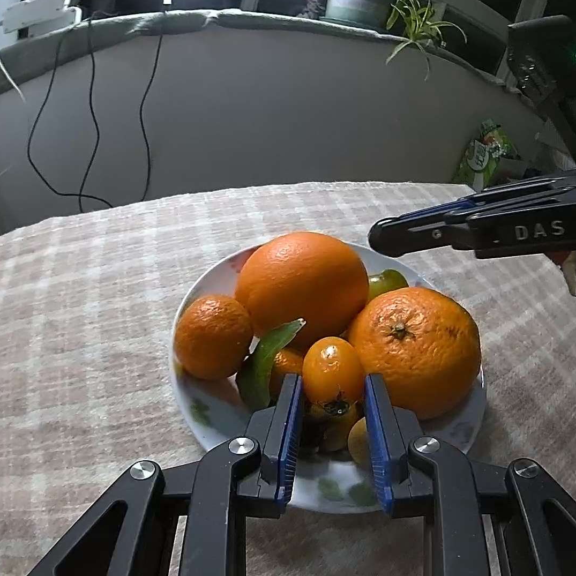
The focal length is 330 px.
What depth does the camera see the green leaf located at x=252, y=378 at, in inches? 5.4 inches
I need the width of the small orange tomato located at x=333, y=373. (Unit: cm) 2.3 centimeters
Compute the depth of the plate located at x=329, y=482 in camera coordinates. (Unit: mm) 128 millimeters
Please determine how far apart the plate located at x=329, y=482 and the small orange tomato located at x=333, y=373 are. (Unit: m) 0.056 meters
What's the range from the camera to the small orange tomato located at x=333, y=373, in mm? 114 millimeters
